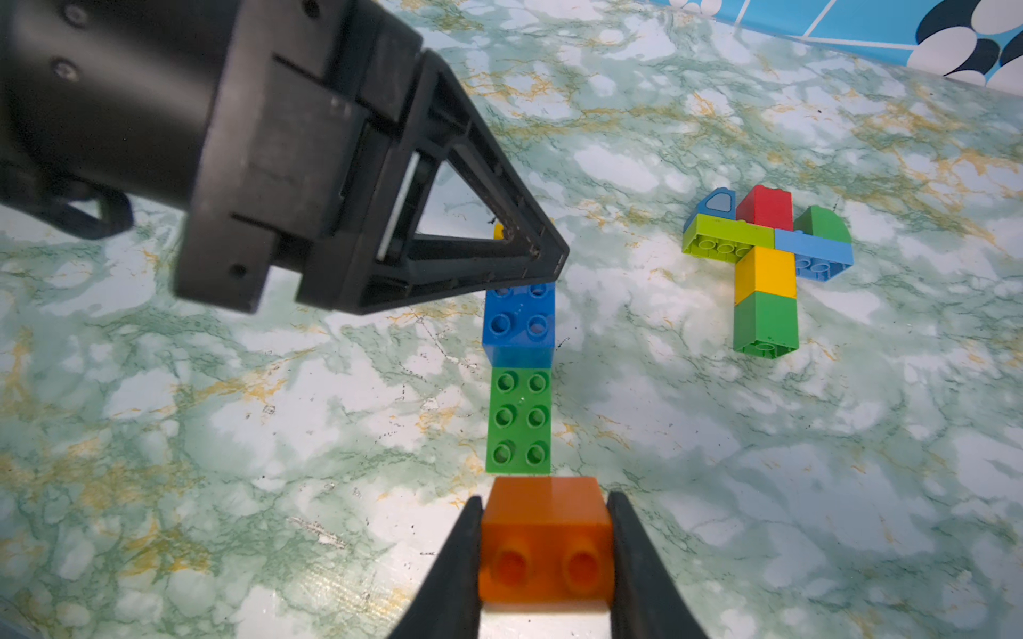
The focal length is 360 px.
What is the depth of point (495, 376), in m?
0.181
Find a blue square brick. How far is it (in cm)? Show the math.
Location: (520, 309)
Edges: (484, 325), (554, 325)
Size in the image = 554 - 484 = 70 px
Real size ≈ 3.1 cm
Depth = focal length · real size / size in the image = 360 · 3.1 / 70 = 15.9 cm
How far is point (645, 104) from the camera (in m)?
0.389
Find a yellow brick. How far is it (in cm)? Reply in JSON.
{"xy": [765, 271], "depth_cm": 28.2}
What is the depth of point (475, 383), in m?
0.278
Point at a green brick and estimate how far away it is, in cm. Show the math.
Location: (520, 387)
Edges: (488, 420), (550, 422)
Size in the image = √((550 - 488)² + (422 - 420)²) = 62 px
Real size ≈ 3.0 cm
Depth = focal length · real size / size in the image = 360 · 3.0 / 62 = 17.4 cm
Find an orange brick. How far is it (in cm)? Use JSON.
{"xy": [545, 544], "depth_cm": 8.2}
